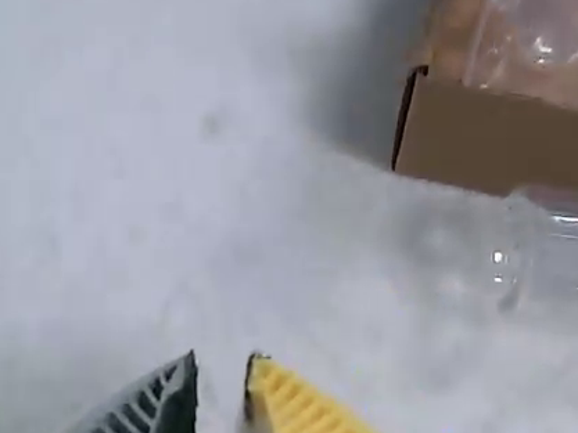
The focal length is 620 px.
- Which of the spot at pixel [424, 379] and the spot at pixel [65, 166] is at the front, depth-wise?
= spot at pixel [424, 379]
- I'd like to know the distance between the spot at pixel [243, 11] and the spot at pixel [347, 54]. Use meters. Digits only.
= 0.051
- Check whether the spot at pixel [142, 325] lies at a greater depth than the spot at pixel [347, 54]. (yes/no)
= No.
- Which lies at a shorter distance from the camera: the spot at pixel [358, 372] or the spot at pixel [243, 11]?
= spot at pixel [358, 372]
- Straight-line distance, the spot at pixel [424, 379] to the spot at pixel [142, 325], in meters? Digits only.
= 0.092
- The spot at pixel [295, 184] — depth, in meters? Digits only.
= 0.231
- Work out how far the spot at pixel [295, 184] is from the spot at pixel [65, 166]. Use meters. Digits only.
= 0.088
